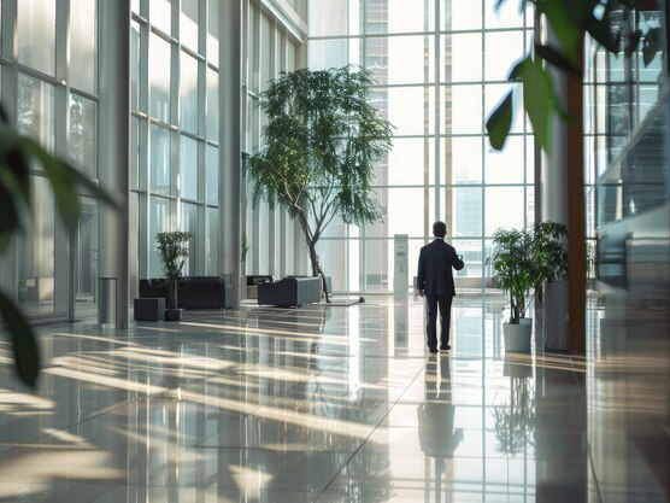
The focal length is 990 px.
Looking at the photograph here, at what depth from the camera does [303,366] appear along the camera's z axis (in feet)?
36.1

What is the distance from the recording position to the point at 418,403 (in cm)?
806

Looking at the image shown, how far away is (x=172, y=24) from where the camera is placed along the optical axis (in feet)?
83.6

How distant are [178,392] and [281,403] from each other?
1091mm

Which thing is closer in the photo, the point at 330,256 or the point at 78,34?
the point at 78,34

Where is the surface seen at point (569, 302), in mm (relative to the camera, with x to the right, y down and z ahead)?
(2937, 634, 12497)

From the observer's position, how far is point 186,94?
2630 cm

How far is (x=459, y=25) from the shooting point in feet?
114

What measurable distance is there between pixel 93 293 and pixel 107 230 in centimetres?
367

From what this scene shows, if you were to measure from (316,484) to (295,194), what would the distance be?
23.0 metres

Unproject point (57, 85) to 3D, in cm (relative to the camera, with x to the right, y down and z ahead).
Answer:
(-541, -324, 1924)

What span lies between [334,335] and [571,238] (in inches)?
173

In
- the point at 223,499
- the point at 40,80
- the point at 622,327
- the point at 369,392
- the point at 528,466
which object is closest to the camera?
the point at 622,327

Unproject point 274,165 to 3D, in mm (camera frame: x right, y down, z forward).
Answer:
(-1671, -2350, 27241)

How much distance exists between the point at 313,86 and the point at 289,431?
73.9ft

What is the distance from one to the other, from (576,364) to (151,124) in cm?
1526

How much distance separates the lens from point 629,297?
294 cm

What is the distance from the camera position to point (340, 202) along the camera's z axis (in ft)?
94.0

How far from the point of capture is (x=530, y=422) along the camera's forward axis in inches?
281

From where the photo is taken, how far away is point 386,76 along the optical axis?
35161 millimetres

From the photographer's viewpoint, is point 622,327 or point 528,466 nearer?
point 622,327

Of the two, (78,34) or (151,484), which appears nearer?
(151,484)

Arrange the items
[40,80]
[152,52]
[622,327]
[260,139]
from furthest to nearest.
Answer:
1. [260,139]
2. [152,52]
3. [40,80]
4. [622,327]
